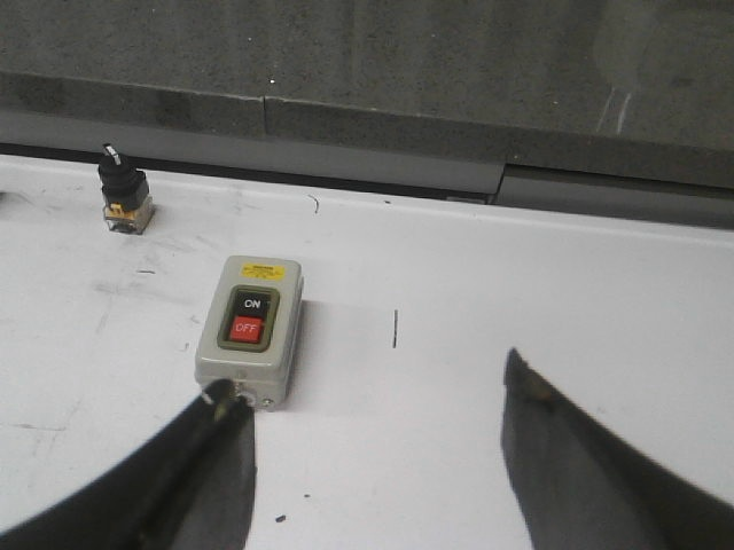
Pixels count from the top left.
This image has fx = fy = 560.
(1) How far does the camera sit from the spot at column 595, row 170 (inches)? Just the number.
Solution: 20
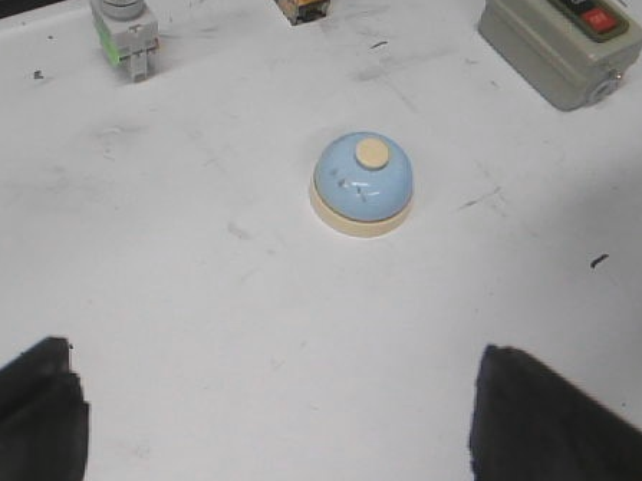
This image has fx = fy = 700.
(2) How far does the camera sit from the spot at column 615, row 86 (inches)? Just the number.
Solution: 20
